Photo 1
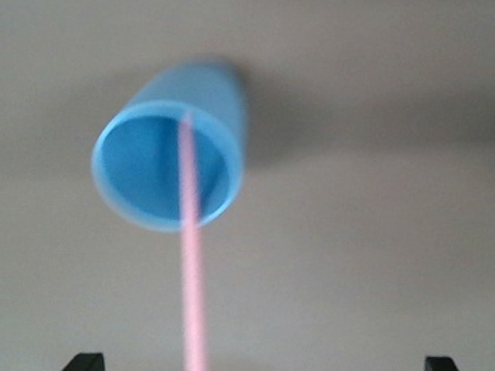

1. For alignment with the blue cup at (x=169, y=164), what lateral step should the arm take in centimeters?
7.5 centimeters to the left
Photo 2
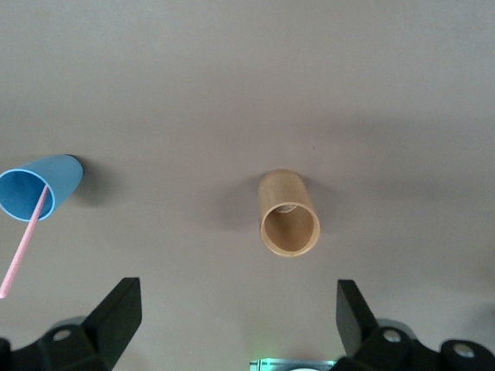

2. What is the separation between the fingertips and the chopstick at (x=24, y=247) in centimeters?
around 40.9 centimeters
